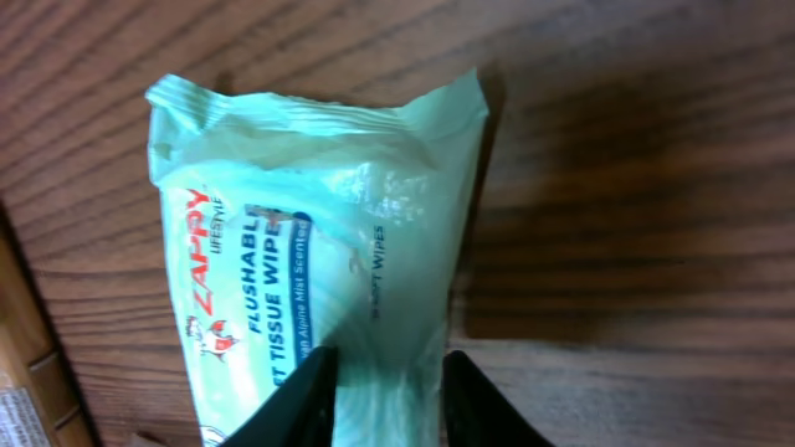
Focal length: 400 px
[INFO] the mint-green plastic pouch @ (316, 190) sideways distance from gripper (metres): left 0.017
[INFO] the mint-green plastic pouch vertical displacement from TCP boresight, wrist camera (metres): up 0.040
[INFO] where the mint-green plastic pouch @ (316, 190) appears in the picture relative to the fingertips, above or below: above
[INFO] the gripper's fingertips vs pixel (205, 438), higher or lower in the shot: higher
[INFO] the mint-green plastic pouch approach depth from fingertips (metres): 0.014
